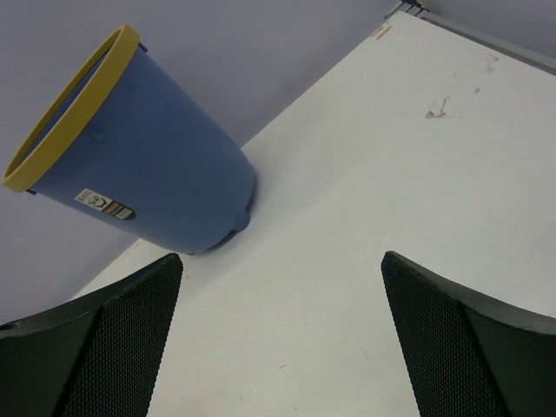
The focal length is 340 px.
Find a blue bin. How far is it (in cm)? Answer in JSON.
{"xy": [124, 149], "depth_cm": 38.0}
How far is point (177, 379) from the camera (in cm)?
45.7
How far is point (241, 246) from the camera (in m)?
0.512
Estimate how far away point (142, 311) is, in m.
0.109
